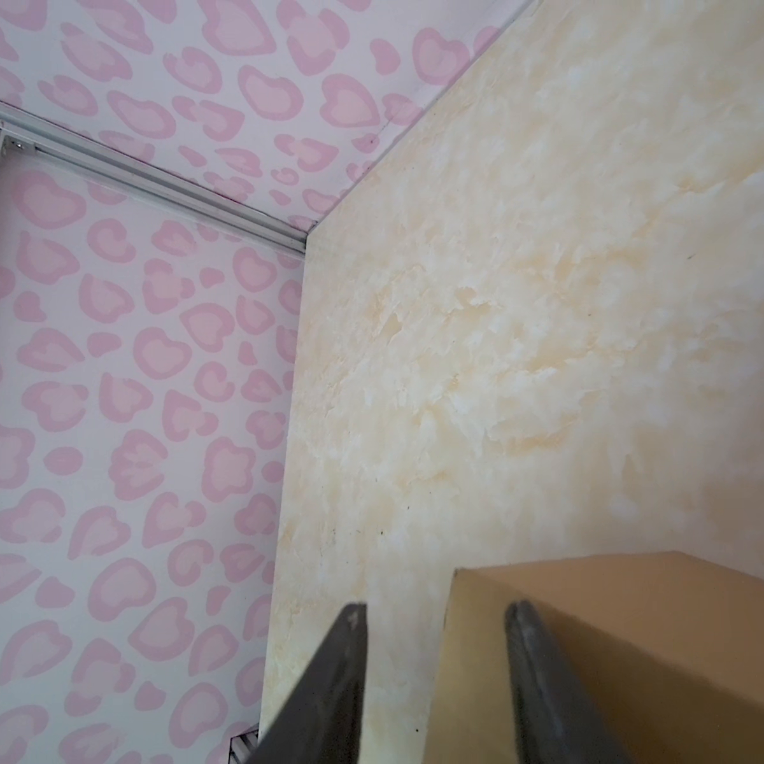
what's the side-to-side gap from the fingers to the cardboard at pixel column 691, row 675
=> right by 44mm
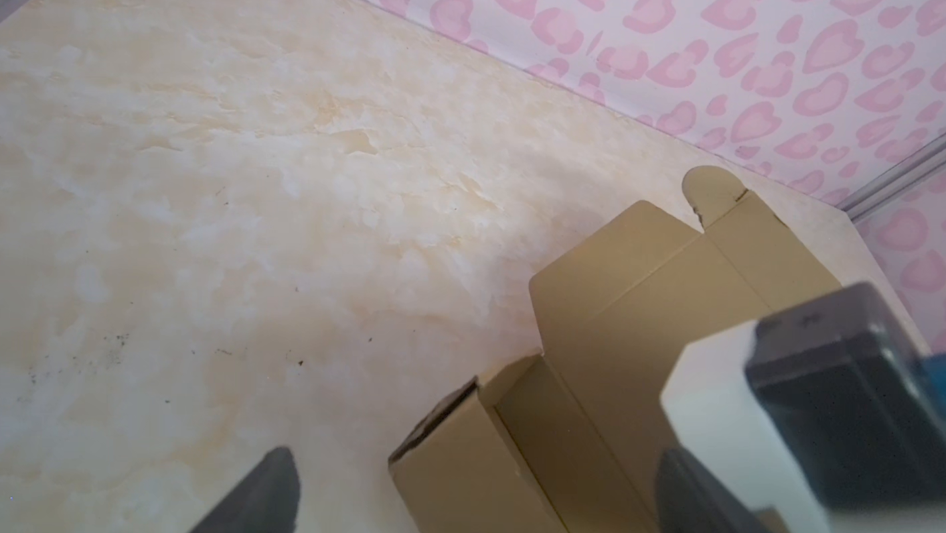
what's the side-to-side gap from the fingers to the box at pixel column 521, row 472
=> right by 18mm
